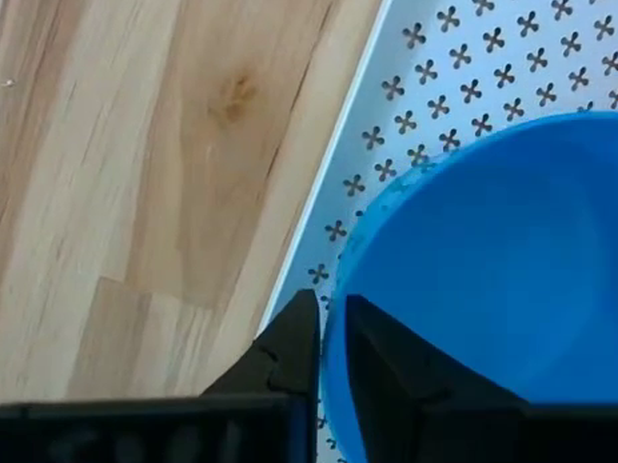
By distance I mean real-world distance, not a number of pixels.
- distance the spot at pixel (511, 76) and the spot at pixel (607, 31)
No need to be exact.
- ~33 mm
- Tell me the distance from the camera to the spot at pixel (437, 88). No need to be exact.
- ~136 mm
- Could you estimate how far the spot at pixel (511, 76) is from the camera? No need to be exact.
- ~139 mm
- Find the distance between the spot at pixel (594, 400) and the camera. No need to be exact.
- ~140 mm
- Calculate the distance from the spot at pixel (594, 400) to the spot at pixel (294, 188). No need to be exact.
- ~119 mm
